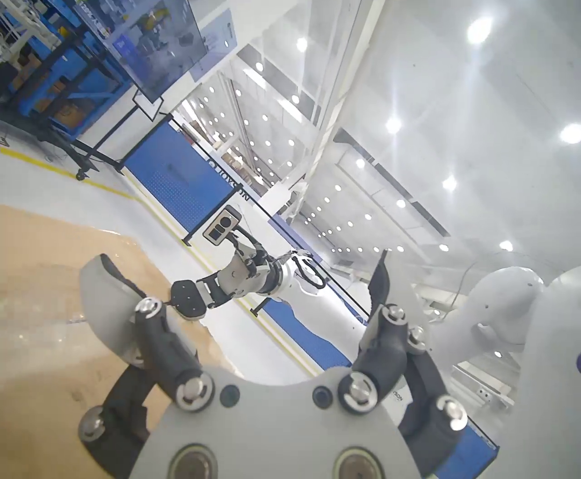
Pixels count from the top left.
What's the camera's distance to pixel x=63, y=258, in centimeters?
18.7 centimeters
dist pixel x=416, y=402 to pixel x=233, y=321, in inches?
102.2 inches
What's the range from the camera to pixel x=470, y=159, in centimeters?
358.3 centimeters
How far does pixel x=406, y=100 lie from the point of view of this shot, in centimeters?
388.0 centimeters
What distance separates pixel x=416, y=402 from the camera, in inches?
2.7 inches
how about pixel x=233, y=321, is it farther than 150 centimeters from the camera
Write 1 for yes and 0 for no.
1
